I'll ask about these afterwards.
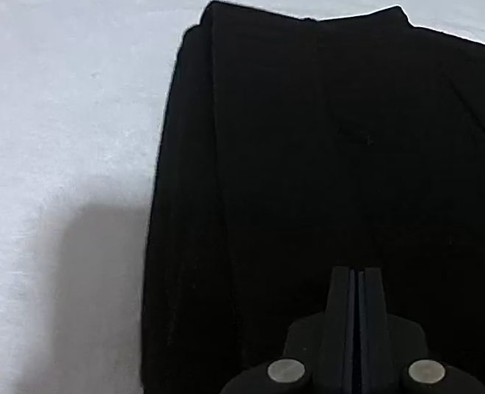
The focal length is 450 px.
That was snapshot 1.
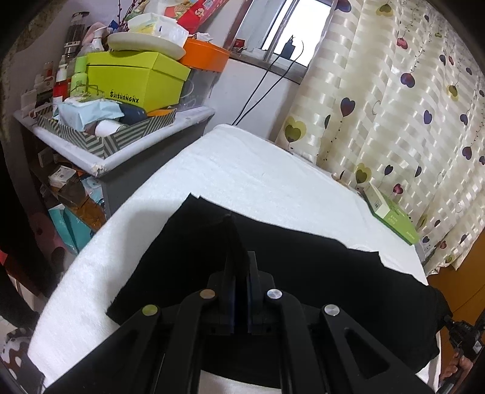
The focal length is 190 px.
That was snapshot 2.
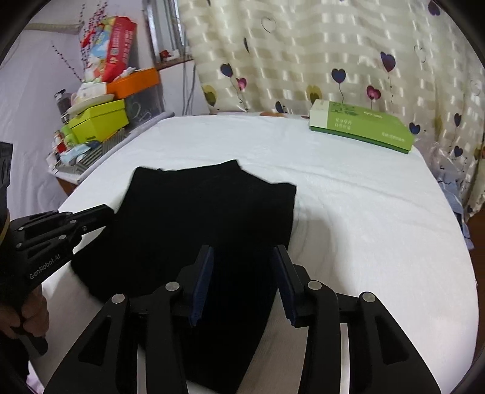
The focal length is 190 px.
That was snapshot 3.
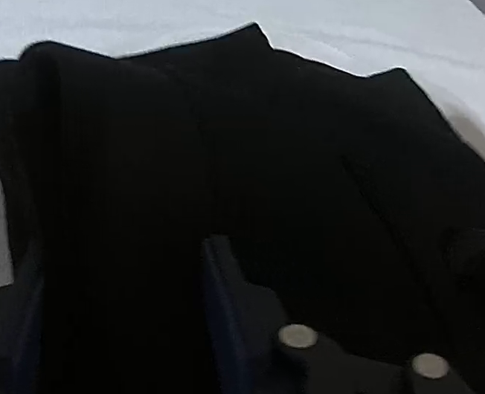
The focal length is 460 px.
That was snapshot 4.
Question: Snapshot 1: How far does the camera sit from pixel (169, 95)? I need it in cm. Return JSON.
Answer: {"value_cm": 21.8}

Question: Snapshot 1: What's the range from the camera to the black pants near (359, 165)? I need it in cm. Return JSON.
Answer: {"value_cm": 17.5}

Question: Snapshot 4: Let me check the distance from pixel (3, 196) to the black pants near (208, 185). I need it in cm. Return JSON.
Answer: {"value_cm": 6.8}

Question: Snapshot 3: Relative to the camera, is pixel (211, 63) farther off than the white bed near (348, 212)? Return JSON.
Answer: {"value": true}

